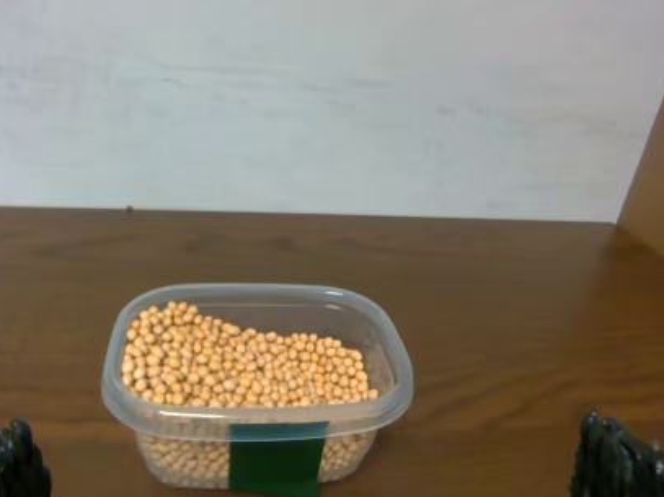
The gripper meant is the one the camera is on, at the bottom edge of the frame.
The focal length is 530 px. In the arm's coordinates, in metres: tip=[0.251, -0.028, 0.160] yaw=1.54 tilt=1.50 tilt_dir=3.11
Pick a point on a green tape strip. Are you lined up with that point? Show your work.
Green tape strip: at (273, 465)
Going straight down, the gripper lands: below the image
Gap right in the image ≈ -0.005 m
Gap up in the image ≈ 0.126 m
Image right, in the arm's axes = (cos(yaw), sin(yaw)) = (cos(1.54), sin(1.54)) = (0.031, 1.000)
Image up, in the arm's axes = (-sin(yaw), cos(yaw)) = (-1.000, 0.031)
Move = gap right · image right + gap up · image up = -0.005 · (0.031, 1.000) + 0.126 · (-1.000, 0.031) = (-0.126, -0.001) m
New position = tip + move = (0.251, -0.028) + (-0.126, -0.001) = (0.125, -0.029) m
Distance to move = √((-0.126)² + (-0.001)²) = 0.126 m
Lined up (within 0.02 m)? 0.126 ≥ 0.02, so no
